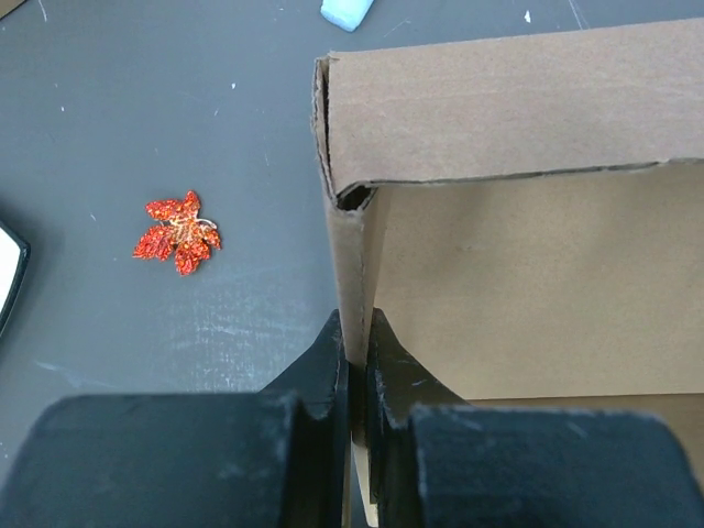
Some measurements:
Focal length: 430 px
Estimate how far from the lens the spot at (294, 74) is.
24.3 cm
How far does the spot at (674, 202) lie from the point of view of this shot?
15.8 cm
In this picture, how far from the camera is the spot at (290, 501)?
4.0 cm
